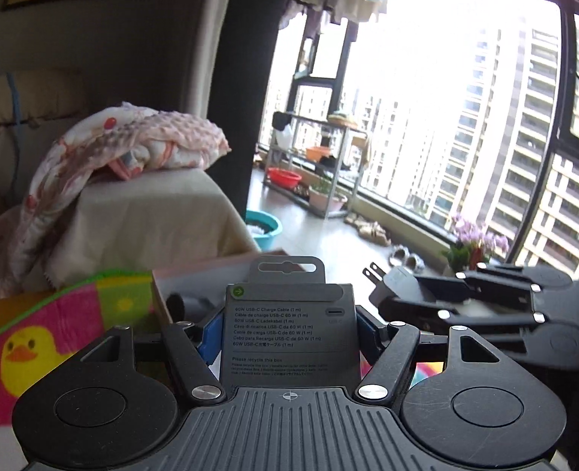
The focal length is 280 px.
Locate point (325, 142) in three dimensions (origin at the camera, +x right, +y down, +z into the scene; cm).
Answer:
(34.5, -90.2, 263.4)

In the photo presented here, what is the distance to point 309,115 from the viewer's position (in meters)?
2.837

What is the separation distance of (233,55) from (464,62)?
1933mm

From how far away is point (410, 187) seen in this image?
7.315 feet

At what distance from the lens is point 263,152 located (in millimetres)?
3341

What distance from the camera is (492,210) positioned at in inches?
68.60

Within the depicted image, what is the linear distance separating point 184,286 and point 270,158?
8.659ft

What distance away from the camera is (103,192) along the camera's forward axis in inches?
13.82

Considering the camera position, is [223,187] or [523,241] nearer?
[223,187]

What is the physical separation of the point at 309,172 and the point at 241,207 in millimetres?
1680

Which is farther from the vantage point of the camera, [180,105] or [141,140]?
[180,105]

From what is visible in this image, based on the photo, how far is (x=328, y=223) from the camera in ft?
7.194

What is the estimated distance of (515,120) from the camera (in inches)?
56.78

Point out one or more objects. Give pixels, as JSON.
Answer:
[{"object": "flat grey USB-C cable carton", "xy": [288, 332]}, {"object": "colourful duck-print play mat", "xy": [42, 332]}]

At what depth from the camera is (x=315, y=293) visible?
0.431 feet

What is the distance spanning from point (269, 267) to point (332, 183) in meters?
2.067

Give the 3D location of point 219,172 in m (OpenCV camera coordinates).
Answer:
(-0.254, -0.229, 0.994)
